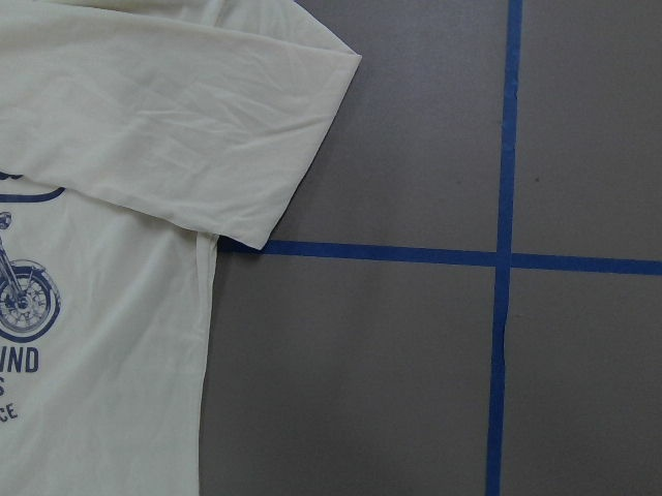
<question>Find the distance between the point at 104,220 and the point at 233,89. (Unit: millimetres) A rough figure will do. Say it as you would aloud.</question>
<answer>One hundred twenty-five millimetres</answer>
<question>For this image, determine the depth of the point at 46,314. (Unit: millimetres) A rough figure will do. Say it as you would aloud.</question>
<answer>Three hundred twenty-two millimetres</answer>
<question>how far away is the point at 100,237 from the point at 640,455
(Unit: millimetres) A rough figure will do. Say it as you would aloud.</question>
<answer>Three hundred ninety-seven millimetres</answer>
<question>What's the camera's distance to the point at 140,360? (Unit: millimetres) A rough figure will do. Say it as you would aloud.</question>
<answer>Three hundred twenty-one millimetres</answer>
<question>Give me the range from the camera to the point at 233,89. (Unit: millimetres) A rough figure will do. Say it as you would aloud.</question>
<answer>Three hundred thirty millimetres</answer>
